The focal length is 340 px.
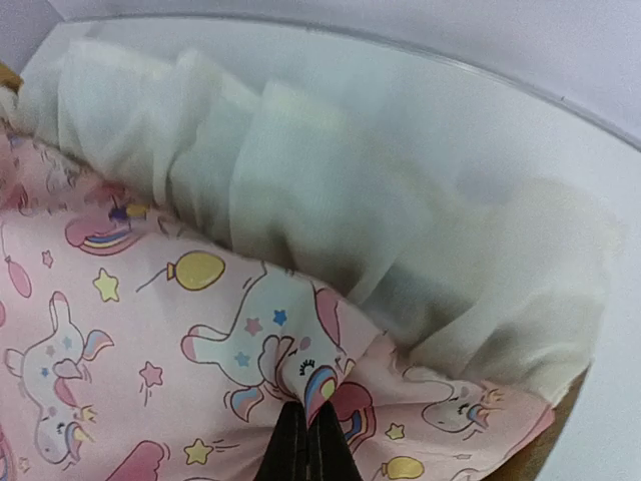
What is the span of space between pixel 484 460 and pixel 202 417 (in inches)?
4.43

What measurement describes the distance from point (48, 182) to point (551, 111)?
396 millimetres

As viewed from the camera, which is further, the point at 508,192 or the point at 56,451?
the point at 508,192

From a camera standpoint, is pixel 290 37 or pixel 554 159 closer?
pixel 554 159

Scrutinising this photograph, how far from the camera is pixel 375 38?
0.291 m

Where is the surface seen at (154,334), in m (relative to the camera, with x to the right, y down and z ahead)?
(-0.063, 0.037, 0.123)

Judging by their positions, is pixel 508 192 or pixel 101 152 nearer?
pixel 101 152

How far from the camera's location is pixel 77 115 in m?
0.162

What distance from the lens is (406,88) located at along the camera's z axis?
0.270m

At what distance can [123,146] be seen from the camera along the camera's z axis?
6.33 inches

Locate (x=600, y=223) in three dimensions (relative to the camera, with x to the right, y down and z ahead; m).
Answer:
(0.241, -0.014, 0.219)

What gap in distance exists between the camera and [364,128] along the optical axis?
0.264m

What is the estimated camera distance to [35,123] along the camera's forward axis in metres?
0.176

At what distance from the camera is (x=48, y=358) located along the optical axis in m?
0.124

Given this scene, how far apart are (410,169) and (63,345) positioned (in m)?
0.248

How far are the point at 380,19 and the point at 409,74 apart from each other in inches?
2.51

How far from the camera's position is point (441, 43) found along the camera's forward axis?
0.892ft

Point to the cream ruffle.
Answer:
[331,170]
